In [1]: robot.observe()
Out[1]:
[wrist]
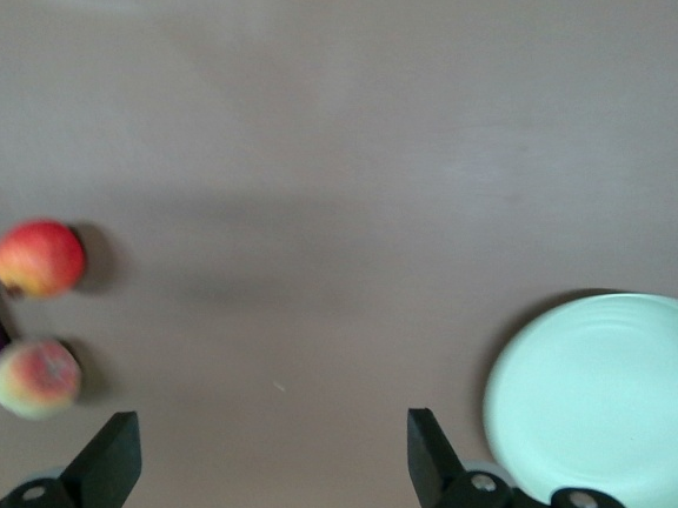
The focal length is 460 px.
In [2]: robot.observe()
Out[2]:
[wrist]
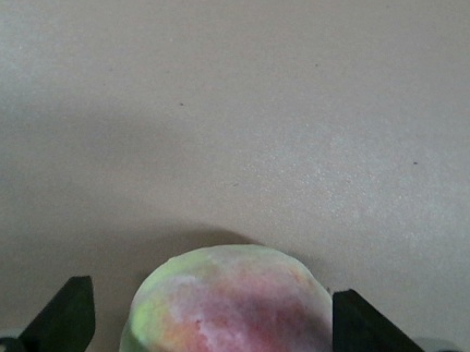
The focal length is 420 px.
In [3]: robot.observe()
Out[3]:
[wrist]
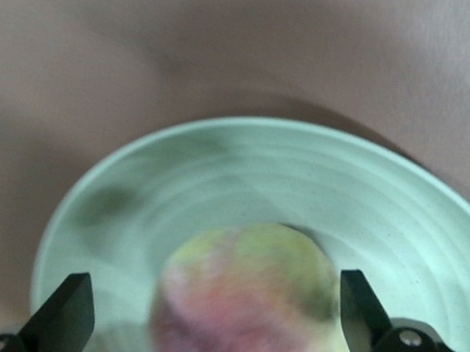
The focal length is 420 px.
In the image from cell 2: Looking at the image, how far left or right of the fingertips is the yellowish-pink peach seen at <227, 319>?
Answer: 0.004 m right
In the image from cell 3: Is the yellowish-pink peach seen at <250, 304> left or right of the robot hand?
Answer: Right
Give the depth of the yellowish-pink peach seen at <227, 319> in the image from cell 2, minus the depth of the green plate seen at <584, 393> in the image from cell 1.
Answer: -0.291 m
